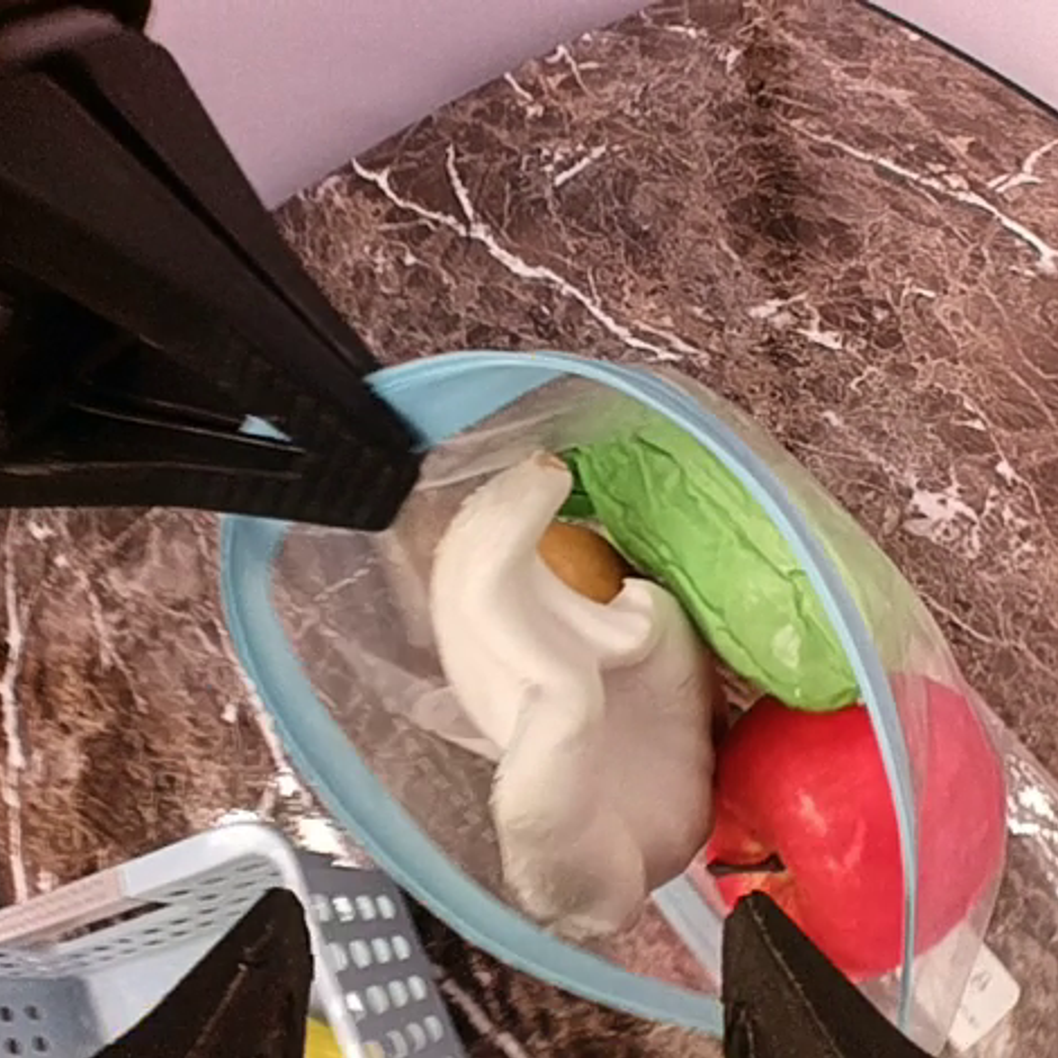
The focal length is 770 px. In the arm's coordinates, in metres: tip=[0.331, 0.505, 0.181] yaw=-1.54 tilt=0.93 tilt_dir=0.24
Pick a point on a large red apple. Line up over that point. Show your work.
Large red apple: at (802, 798)
Spot straight below the gripper: (580, 922)
Error right in the image ≈ 0.044 m
Error up in the image ≈ 0.023 m
Image right, in the arm's axes = (cos(yaw), sin(yaw)) = (cos(-1.54), sin(-1.54)) = (0.031, -1.000)
Image up, in the arm's axes = (-sin(yaw), cos(yaw)) = (1.000, 0.031)
Move = error right × image right + error up × image up = 0.044 × (0.031, -1.000) + 0.023 × (1.000, 0.031) = (0.024, -0.043) m
New position = tip + move = (0.331, 0.505) + (0.024, -0.043) = (0.355, 0.462) m
Distance to move = √(0.024² + (-0.043)²) = 0.049 m
Lined up already (within 0.02 m)? 0.049 ≥ 0.02, so no
